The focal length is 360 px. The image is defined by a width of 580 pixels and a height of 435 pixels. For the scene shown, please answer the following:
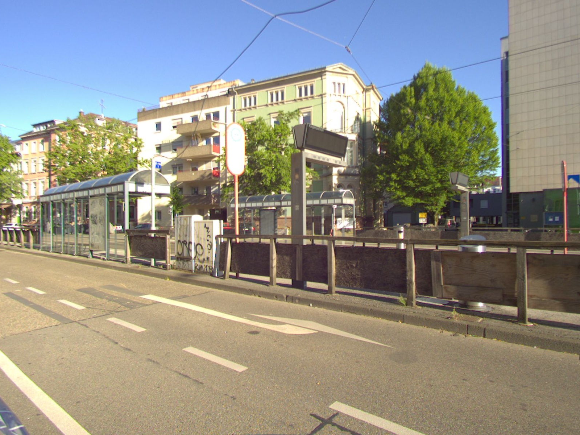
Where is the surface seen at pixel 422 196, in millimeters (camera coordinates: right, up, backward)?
(11565, 1813, -32175)

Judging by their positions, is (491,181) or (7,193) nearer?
(491,181)

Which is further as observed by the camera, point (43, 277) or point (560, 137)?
point (560, 137)

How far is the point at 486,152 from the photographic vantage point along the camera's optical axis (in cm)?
3155

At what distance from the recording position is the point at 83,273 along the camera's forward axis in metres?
10.3

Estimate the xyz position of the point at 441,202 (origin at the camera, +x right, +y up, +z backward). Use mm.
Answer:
(12937, 1291, -31609)

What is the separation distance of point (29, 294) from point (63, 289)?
720 mm

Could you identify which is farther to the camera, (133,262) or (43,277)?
(133,262)

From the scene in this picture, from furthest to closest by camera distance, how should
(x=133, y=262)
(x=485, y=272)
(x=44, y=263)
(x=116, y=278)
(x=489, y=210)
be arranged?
(x=489, y=210) → (x=44, y=263) → (x=133, y=262) → (x=116, y=278) → (x=485, y=272)

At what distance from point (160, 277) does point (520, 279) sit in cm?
751

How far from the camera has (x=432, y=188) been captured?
2963cm

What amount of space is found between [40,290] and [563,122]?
39.3 m

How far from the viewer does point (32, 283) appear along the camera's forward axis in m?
8.65

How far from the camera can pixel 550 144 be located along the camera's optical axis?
32.9m

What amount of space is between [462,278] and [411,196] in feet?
87.6

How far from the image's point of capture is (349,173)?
35.1m

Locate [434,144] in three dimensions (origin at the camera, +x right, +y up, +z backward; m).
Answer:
(11.18, 5.50, -28.63)

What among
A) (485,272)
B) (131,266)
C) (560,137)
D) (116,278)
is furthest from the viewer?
(560,137)

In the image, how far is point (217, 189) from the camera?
41.4 meters

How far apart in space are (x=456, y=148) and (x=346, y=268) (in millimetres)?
28066

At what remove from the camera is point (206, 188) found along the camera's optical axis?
4245cm

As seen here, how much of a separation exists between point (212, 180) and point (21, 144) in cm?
4127

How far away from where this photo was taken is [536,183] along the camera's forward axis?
110ft
